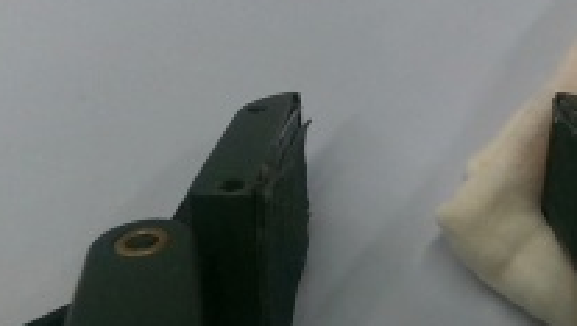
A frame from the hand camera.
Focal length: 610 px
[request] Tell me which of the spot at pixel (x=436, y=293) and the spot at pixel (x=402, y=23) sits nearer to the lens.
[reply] The spot at pixel (x=436, y=293)
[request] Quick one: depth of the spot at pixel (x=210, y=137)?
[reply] Approx. 12.2 cm
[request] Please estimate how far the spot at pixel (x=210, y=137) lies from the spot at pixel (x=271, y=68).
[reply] Approx. 2.0 cm
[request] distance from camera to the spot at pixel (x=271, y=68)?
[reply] Approx. 12.8 cm
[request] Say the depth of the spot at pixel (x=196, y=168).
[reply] Approx. 11.9 cm
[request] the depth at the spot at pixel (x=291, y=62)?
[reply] Approx. 12.8 cm
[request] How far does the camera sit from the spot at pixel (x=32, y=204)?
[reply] Approx. 12.0 cm
